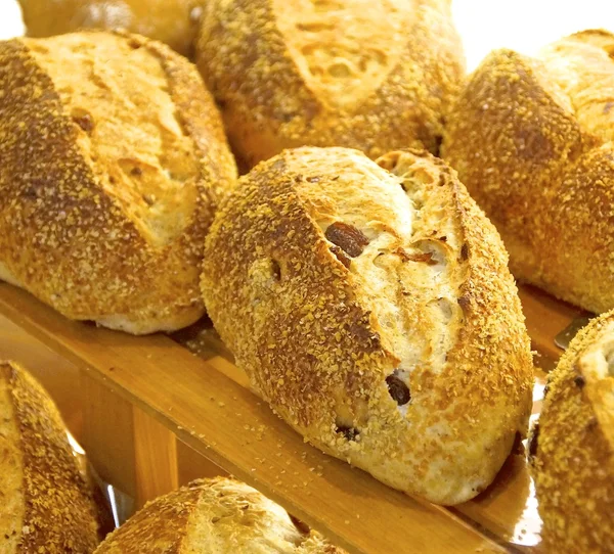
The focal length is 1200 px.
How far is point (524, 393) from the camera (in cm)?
53.3
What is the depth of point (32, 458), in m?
0.62
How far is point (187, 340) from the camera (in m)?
0.63
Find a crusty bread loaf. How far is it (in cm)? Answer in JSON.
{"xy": [375, 316], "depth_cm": 52.5}
